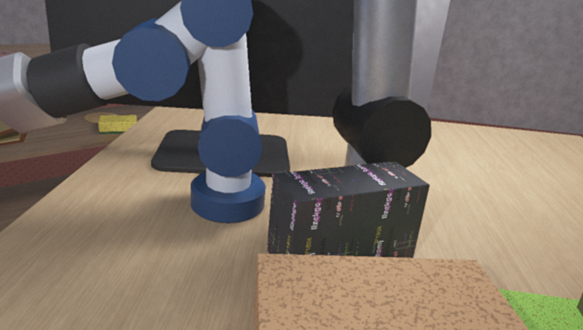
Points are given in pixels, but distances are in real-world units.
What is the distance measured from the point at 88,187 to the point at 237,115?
25.2cm

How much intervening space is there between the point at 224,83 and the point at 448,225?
352mm

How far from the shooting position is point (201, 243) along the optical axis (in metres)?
0.527

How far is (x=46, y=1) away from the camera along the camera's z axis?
0.654m

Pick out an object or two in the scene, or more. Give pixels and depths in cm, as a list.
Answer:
- box (347, 211): 46.5 cm

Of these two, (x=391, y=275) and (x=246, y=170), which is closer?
(x=391, y=275)

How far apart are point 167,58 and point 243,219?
0.724ft

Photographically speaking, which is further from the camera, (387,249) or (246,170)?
(246,170)

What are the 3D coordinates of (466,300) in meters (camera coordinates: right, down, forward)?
(0.145, 0.113, 0.381)

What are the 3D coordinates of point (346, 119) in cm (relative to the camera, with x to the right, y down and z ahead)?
(7.1, -5.9, 58.4)

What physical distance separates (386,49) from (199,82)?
12.74 inches

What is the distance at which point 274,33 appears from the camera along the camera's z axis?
0.694m

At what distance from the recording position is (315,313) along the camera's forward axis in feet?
1.150

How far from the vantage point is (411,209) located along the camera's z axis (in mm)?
501

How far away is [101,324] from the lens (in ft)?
1.314

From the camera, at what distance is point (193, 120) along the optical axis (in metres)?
0.918

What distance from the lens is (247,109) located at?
1.793 feet
